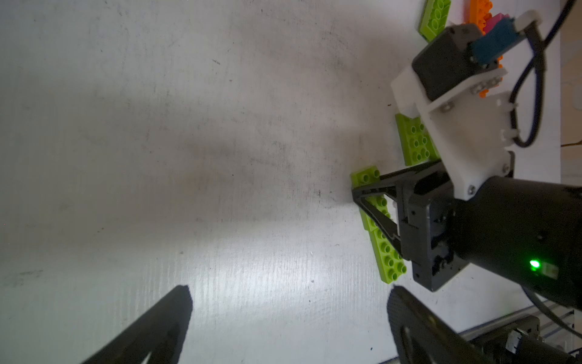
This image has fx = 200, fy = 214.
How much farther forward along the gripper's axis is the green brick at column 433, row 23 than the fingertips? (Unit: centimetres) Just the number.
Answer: 26.9
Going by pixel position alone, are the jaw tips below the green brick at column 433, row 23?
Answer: yes
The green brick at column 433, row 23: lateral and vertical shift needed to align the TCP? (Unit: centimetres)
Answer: 19.3 right, 14.2 up
